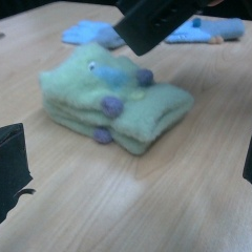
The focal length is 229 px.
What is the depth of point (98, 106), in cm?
16.7
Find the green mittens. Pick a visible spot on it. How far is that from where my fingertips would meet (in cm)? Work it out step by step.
Where the fingertips would meet: pixel (133, 141), depth: about 11.4 cm
Green mittens: pixel (118, 99), depth: about 16.4 cm
Forward = object depth - fingertip depth = 16.4 - 11.4 = 5.0 cm
Right of the fingertips: about -0.7 cm
Down from the fingertips: about -2.7 cm
Distance = sqrt(forward^2 + right^2 + down^2) = sqrt(5.0^2 + (-0.7)^2 + (-2.7)^2) = 5.7 cm
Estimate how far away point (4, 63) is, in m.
0.322
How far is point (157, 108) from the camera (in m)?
0.165
